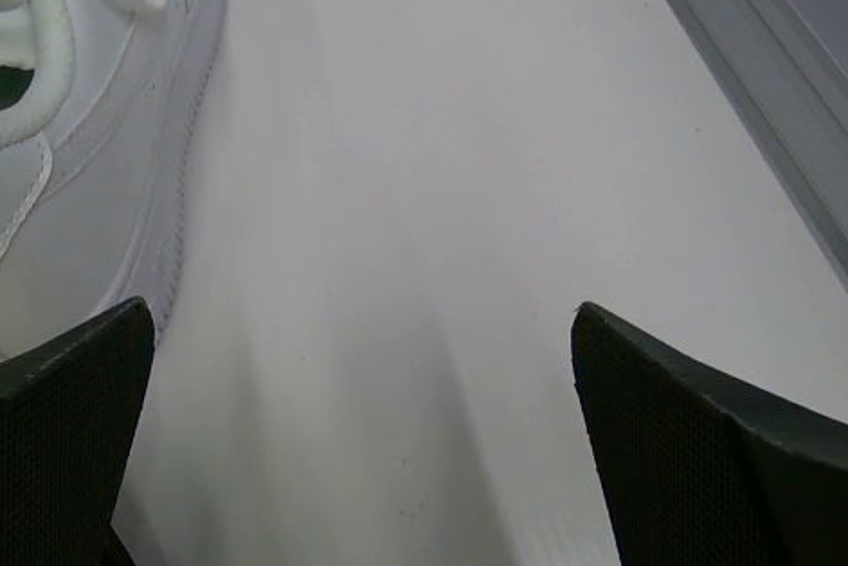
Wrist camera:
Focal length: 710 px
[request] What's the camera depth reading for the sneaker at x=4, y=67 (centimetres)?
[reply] ~19.8 cm
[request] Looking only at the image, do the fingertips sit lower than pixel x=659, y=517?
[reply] no
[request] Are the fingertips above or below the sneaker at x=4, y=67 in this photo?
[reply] below
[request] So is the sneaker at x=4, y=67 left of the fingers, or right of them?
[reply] left
